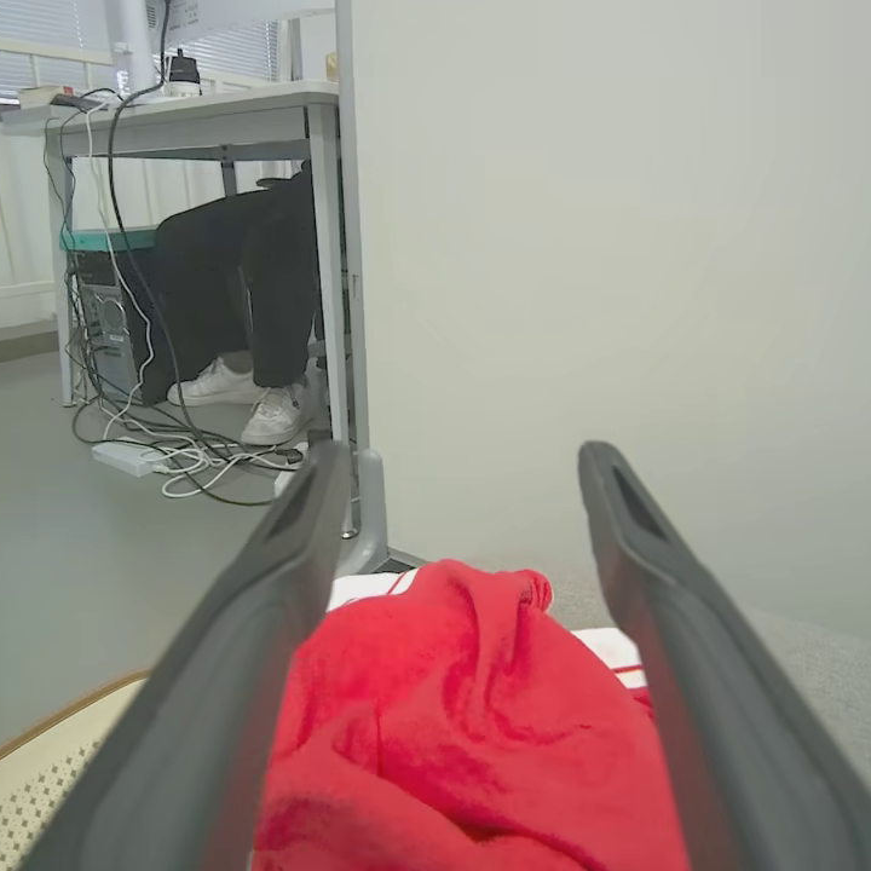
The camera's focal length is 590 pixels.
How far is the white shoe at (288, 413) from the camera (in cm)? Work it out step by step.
Real size ~ 15.3 cm
Edges: (249, 420), (310, 410)
Apparent size = sqrt((310 - 249)**2 + (420 - 410)**2) = 62 px
Depth = focal length * real size / apparent size = 590 * 15.3 / 62 = 145.6 cm
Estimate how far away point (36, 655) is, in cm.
86.7
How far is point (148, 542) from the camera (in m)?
1.133
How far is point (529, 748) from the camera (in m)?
0.198
